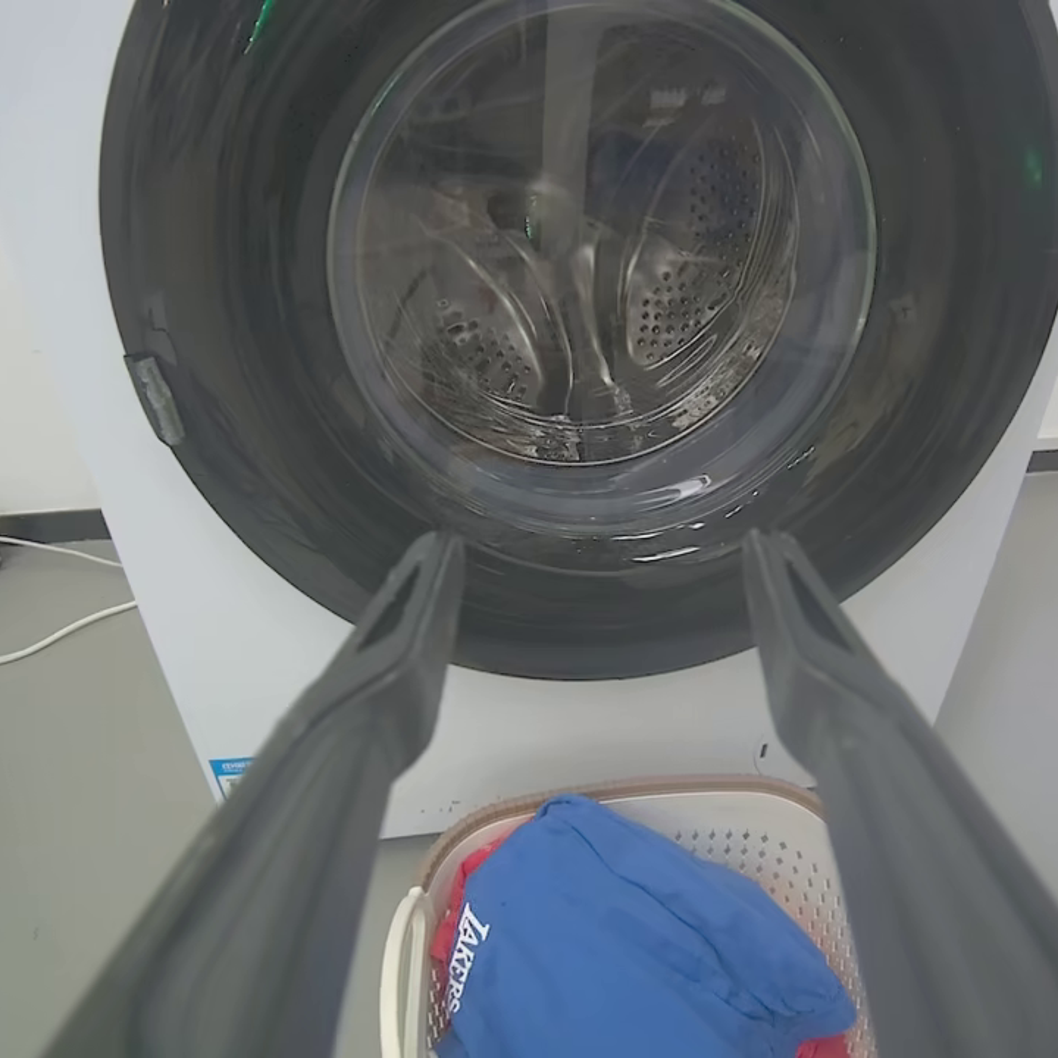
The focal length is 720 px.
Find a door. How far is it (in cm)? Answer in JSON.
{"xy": [955, 294], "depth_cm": 39.4}
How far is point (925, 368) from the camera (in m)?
0.416
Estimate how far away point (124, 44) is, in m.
0.290
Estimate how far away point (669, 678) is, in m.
0.557
